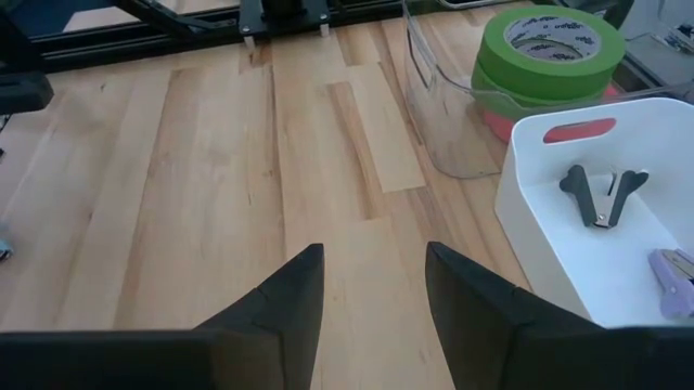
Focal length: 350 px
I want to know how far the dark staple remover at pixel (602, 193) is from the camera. roughly 293 millimetres
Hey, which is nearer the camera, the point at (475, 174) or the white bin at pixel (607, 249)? the white bin at pixel (607, 249)
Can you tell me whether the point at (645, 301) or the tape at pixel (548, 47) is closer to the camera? the point at (645, 301)
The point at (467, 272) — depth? roughly 83 millimetres
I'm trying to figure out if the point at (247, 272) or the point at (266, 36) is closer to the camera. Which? the point at (247, 272)
